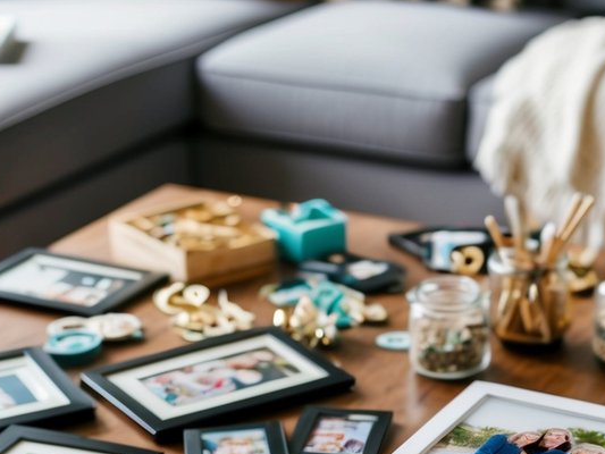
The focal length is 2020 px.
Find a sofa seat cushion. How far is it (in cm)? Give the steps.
Location: (363, 77)
Edges: (200, 97), (561, 19)
Apparent span = √((561 - 200)² + (97 - 19)²) = 369 px
Actual span ≈ 68.1 cm
Depth = focal length · actual span / apparent span = 2020 · 68.1 / 369 = 372.8 cm
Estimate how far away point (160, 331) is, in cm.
259.3
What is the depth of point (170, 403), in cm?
237.6
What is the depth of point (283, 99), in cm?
373.2
